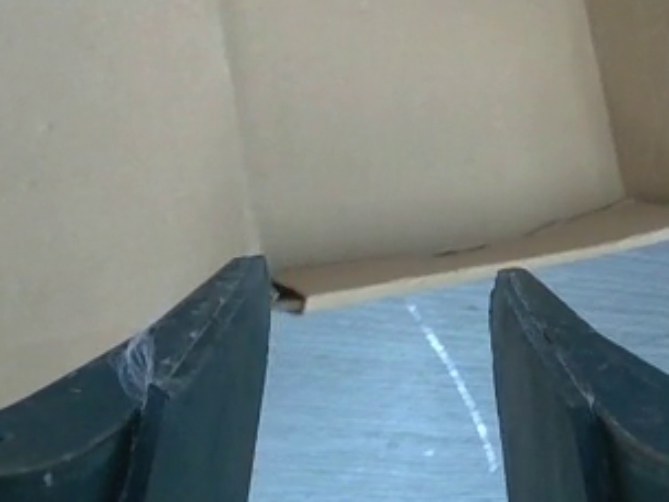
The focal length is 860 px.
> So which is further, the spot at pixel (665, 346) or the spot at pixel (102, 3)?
spot at pixel (665, 346)
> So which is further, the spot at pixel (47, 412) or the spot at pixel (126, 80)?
spot at pixel (126, 80)
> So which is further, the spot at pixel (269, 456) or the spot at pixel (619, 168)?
spot at pixel (619, 168)
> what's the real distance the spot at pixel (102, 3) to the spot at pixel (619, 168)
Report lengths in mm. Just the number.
235
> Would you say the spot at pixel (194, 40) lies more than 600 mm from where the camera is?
no
